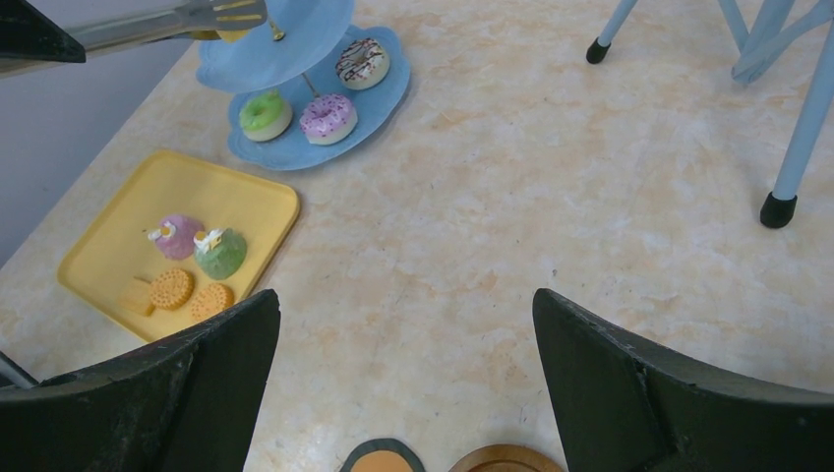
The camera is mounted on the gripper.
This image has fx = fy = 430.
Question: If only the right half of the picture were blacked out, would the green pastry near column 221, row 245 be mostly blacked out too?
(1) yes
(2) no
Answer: 2

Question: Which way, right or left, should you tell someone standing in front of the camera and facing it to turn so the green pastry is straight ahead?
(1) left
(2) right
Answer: 2

